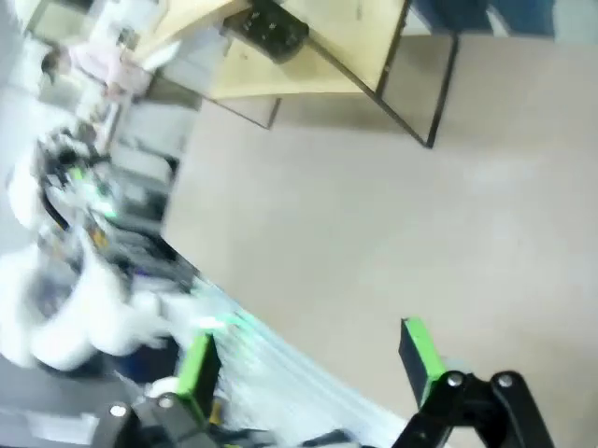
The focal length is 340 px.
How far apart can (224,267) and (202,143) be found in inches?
16.91

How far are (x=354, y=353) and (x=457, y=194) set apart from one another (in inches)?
12.41

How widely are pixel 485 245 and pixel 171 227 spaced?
98.8 centimetres

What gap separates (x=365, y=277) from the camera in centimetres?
56.6

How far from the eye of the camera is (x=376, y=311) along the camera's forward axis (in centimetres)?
53.9

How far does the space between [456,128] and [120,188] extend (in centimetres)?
224.5

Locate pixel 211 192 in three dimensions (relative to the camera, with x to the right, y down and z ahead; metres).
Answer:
(-0.246, -0.125, 1.006)

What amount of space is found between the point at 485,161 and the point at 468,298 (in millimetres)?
190

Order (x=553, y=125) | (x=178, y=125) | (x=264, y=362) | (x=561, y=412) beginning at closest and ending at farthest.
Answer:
(x=561, y=412) < (x=553, y=125) < (x=264, y=362) < (x=178, y=125)

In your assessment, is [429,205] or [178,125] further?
[178,125]

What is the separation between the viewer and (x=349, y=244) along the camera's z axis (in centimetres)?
60.5

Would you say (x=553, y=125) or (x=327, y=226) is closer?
(x=553, y=125)

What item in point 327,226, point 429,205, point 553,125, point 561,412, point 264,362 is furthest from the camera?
point 264,362

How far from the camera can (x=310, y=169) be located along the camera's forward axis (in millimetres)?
715

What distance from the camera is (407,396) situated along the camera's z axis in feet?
1.517

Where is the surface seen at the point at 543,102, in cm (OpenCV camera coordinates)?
(33.4, -17.6, 34.1)

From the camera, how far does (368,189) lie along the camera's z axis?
0.582m

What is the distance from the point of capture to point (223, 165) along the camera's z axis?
97.6cm

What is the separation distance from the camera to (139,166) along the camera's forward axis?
2749 millimetres

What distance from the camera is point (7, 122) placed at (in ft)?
9.345

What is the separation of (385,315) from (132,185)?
218.7 cm

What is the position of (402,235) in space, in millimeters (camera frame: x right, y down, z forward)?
(171, 3, 516)

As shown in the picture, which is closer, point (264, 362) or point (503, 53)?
point (503, 53)
